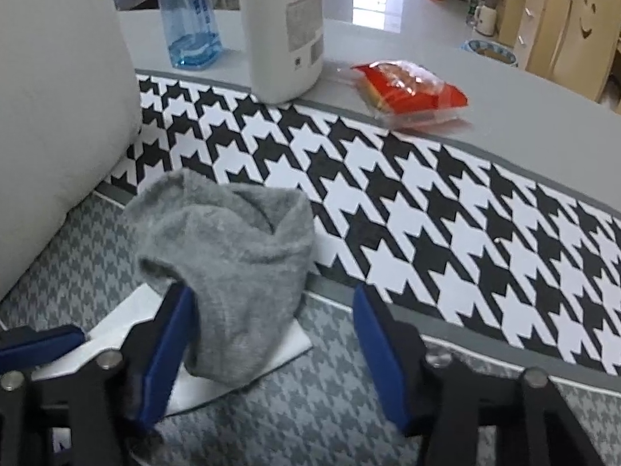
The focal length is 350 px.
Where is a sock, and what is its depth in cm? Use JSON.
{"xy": [238, 269], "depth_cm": 13.0}
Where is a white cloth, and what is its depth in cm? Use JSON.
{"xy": [193, 391], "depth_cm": 12.7}
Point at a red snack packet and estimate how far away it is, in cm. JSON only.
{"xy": [410, 92], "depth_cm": 20.8}
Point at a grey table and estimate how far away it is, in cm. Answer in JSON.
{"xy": [558, 138], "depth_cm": 20.8}
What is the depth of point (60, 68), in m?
0.147
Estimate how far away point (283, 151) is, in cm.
21.6
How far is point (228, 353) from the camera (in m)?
0.119
